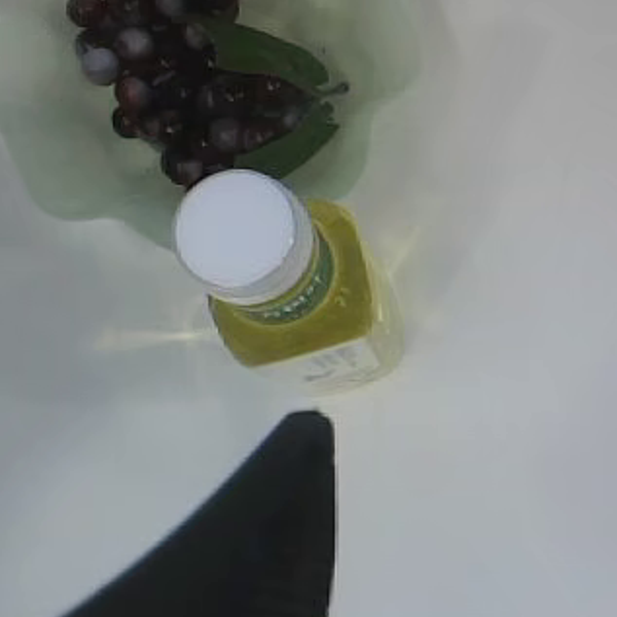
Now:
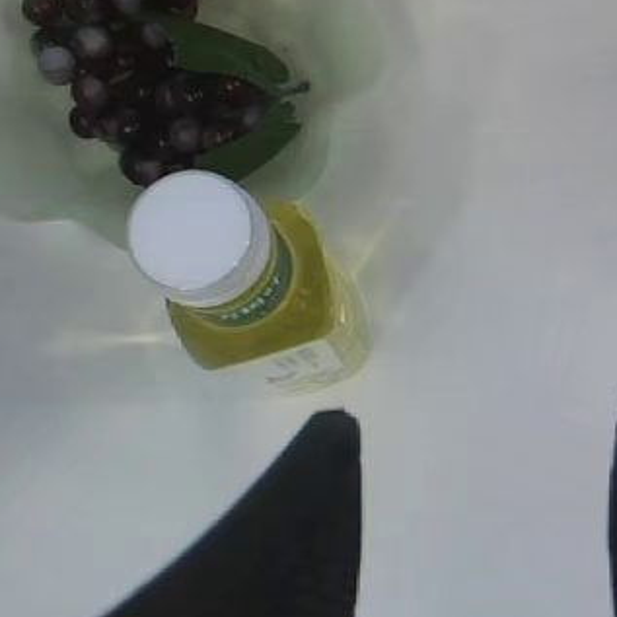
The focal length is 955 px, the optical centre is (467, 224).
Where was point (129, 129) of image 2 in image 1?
[171, 129]
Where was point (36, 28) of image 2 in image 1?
[80, 29]
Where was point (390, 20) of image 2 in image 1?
[427, 21]
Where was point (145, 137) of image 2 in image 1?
[186, 137]
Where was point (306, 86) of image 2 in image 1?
[345, 87]
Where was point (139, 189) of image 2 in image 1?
[182, 188]
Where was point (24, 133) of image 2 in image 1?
[68, 132]
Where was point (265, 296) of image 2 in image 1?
[307, 295]
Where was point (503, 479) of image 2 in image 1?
[538, 480]
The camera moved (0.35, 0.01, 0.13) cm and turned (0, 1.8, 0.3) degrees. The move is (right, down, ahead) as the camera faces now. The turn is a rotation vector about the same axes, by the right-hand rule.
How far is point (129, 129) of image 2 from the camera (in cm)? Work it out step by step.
Same point in image 1: (171, 129)
Lens distortion: small
Without the rotation = (171, 129) rotated by (0, -1.8, -0.3) degrees = (137, 130)
Disparity in x = 137 - 129 = 8 px, too small to triangulate
Depth ≈ 46.8 cm
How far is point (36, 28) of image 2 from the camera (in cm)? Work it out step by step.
Same point in image 1: (80, 29)
Lens distortion: small
Without the rotation = (80, 29) rotated by (0, -1.8, -0.3) degrees = (44, 29)
Disparity in x = 44 - 36 = 8 px, too small to triangulate
Depth ≈ 49.7 cm
